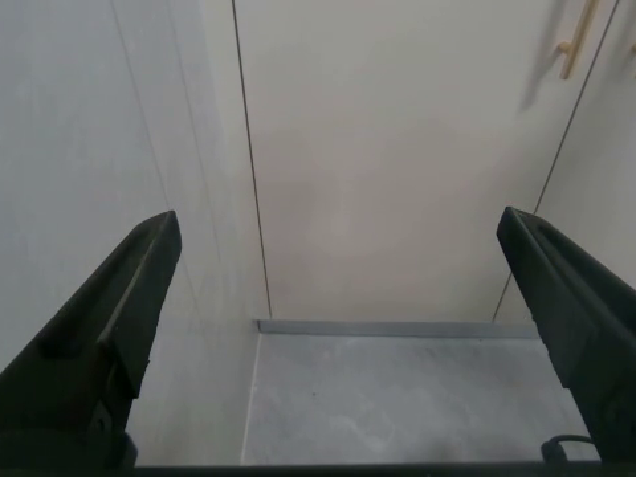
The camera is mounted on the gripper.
Need depth of point (313, 316) from the camera. Answer in meters.
The distance from the camera to point (313, 316) is 0.736m.
How far does the grey floor at (419, 396) lie from the point of view of this shot? Answer in meters.
The distance from the camera to the grey floor at (419, 396) is 0.774m.
What is the distance between the grey floor at (419, 396) and point (313, 316), measured point to point? Answer in meters.
Measured point to point, the grey floor at (419, 396) and point (313, 316) are 0.247m apart.
